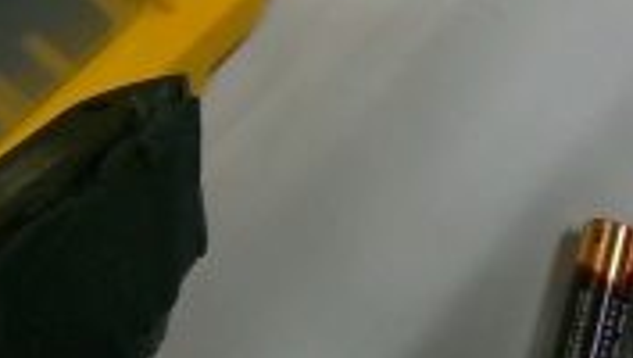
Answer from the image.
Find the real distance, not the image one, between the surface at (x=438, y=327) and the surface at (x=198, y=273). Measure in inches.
2.3 in.
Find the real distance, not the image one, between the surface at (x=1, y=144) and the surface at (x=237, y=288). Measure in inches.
2.4 in.
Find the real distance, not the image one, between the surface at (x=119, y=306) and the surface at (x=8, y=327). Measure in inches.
0.6 in.
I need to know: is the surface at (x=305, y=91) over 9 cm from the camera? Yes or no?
Yes.
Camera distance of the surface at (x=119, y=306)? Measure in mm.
84 mm.
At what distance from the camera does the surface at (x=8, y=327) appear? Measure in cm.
6.9 cm.
